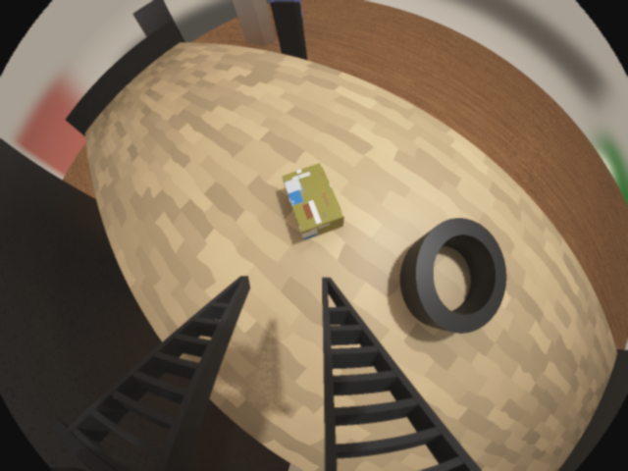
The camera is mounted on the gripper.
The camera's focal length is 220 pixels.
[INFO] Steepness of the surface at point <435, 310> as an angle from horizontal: 0 deg
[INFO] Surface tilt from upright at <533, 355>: 90 deg
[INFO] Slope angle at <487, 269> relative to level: 90 deg
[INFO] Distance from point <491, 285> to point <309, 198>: 21 centimetres
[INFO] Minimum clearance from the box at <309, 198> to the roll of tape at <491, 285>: 8 centimetres
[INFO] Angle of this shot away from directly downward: 17 deg
